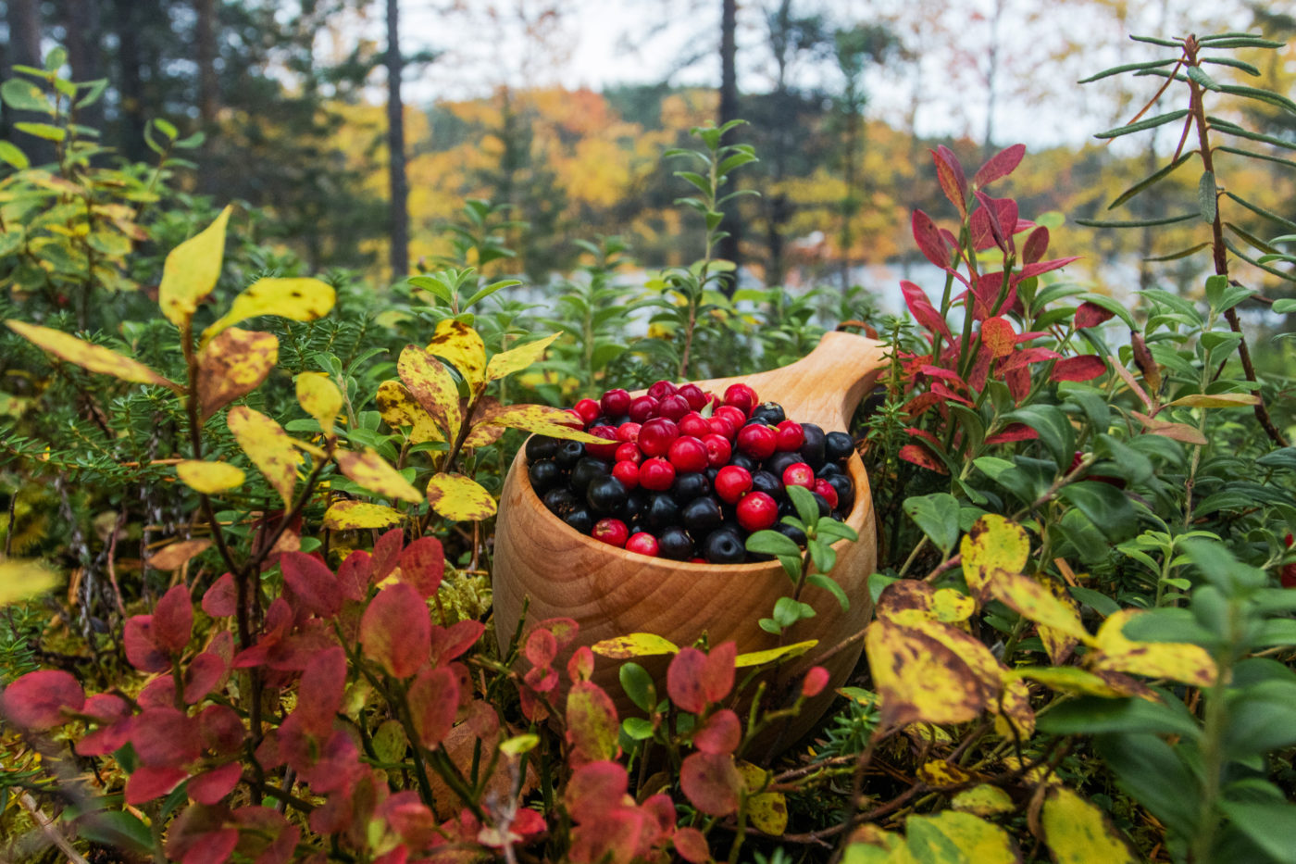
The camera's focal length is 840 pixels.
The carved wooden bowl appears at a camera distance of 21 centimeters.
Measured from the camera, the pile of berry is 25 centimeters away.
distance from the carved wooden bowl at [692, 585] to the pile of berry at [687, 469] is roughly 5 centimeters
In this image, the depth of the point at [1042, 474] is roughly 19 centimeters.
